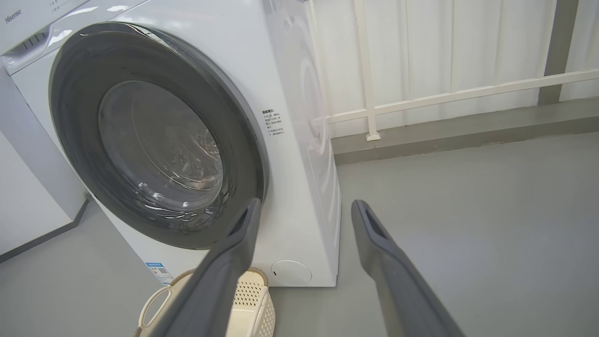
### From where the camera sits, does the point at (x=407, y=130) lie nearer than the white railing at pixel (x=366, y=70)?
Nope.

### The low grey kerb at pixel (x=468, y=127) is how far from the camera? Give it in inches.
The low grey kerb at pixel (x=468, y=127) sits about 41.8 in away.

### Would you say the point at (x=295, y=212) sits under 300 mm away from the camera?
Nope.

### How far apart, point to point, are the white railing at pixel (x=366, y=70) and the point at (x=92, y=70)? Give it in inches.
Looks like 37.6 in.

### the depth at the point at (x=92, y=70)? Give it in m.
Roughly 0.388 m from the viewpoint.

